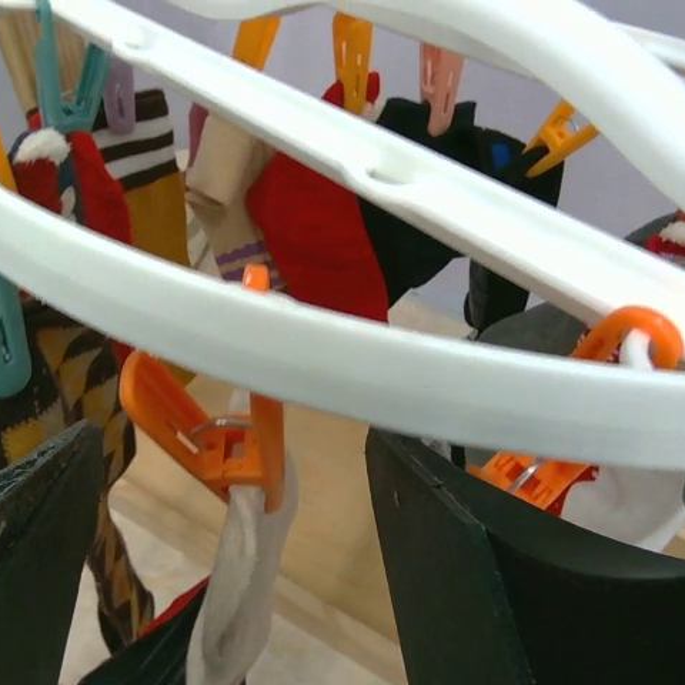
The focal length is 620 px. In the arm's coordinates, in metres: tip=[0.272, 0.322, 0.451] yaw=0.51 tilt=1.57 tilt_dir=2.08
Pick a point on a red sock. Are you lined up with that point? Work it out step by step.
Red sock: pixel (347, 288)
Spot straight below the gripper: below the image
Offset right in the image ≈ 0.076 m
Offset up in the image ≈ 0.228 m
Image right, in the arm's axes = (cos(yaw), sin(yaw)) = (cos(0.51), sin(0.51)) = (0.873, 0.488)
Image up, in the arm's axes = (-sin(yaw), cos(yaw)) = (-0.488, 0.873)
Move = offset right · image right + offset up · image up = 0.076 · (0.873, 0.488) + 0.228 · (-0.488, 0.873) = (-0.045, 0.236) m
Goal = tip + move = (0.272, 0.322) + (-0.045, 0.236) = (0.227, 0.558) m
Length of the move = √((-0.045)² + 0.236²) = 0.240 m
Lined up (within 0.02 m)? 0.240 ≥ 0.02, so no
